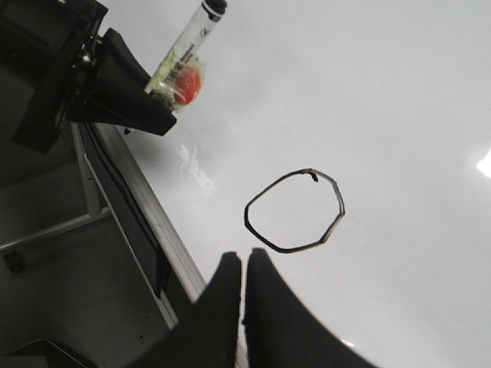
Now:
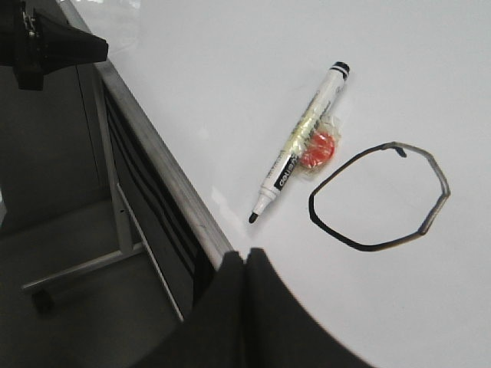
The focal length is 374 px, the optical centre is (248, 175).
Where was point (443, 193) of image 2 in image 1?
[340, 212]
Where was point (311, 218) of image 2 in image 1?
[245, 225]
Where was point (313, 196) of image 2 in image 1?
[248, 207]
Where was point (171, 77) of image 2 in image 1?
hidden
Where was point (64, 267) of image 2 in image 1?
[33, 229]
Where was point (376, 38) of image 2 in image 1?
[305, 76]
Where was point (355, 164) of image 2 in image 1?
[281, 183]
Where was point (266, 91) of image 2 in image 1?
[216, 111]
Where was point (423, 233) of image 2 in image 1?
[323, 242]
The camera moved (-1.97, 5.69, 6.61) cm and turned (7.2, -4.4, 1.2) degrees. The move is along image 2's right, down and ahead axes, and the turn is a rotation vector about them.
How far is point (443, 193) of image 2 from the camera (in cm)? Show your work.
Same point in image 1: (340, 212)
Lens distortion: small
Corrected for the turn = (340, 212) rotated by (-7.2, 4.4, -1.2) degrees = (375, 259)
Parallax in x = 375 - 443 = -68 px
Pixels from centre = 375 - 248 = 127 px
Depth = (focal length * move right - pixels from centre * move ahead) / parallax = (374 * (-1.97) - 127 * 6.61) / (-68) = (-736.78 - 839.47) / (-68) = -1576.25 / (-68) = 23.2 cm
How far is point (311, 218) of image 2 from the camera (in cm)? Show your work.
Same point in image 1: (245, 225)
Lens distortion: small
Corrected for the turn = (245, 225) rotated by (-7.2, 4.4, -1.2) degrees = (276, 274)
Parallax in y = 274 - 218 = 56 px
Pixels from centre = 274 - 175 = 99 px
Depth = (focal length * move down - pixels from centre * move ahead) / parallax = (374 * 5.69 - 99 * 6.61) / 56 = (2128.06 - 654.39) / 56 = 1473.67 / 56 = 26.3 cm
